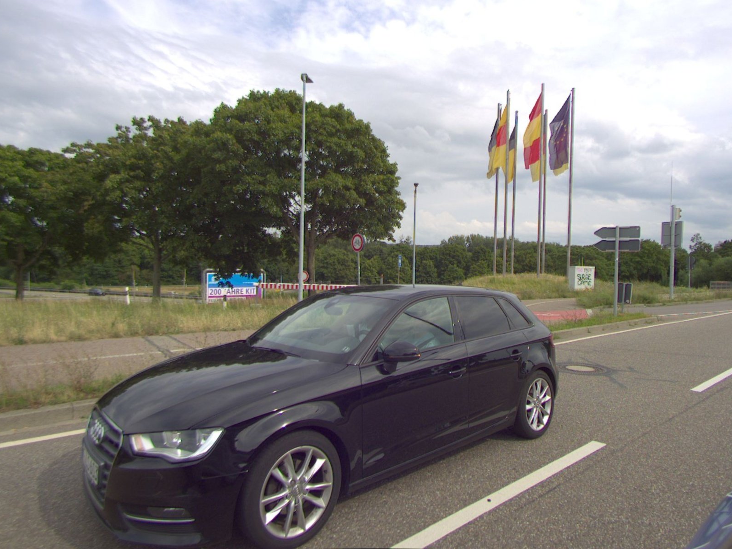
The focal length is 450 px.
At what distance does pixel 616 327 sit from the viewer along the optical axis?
1156 centimetres

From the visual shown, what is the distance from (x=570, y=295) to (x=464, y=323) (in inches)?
1148

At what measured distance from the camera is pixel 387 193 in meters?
27.1

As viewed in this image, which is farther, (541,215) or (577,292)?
(541,215)

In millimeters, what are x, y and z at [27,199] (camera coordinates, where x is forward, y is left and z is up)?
(33013, 24195, 5168)

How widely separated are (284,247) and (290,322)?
29429 millimetres

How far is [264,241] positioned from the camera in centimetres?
3421

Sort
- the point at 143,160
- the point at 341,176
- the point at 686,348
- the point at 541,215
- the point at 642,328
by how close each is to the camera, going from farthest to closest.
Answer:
1. the point at 541,215
2. the point at 143,160
3. the point at 341,176
4. the point at 642,328
5. the point at 686,348

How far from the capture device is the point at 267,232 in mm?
33388

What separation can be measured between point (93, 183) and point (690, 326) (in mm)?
31918

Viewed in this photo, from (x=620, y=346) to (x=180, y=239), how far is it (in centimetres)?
2546

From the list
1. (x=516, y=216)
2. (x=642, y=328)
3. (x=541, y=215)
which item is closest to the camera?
(x=642, y=328)

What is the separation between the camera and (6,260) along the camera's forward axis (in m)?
37.0

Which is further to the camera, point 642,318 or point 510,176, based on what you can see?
point 510,176

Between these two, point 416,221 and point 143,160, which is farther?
point 143,160

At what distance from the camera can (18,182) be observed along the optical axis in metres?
31.5

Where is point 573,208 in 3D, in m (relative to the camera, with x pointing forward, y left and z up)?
(45.27, -20.90, 6.42)

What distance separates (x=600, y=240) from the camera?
1637 centimetres

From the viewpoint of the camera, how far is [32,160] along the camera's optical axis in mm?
33803

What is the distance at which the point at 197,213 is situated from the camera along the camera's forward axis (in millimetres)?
27211

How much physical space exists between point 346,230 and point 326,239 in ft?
5.77

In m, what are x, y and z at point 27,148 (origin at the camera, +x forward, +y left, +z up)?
(33.67, 24.71, 8.85)

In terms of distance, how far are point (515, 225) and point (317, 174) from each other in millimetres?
32605
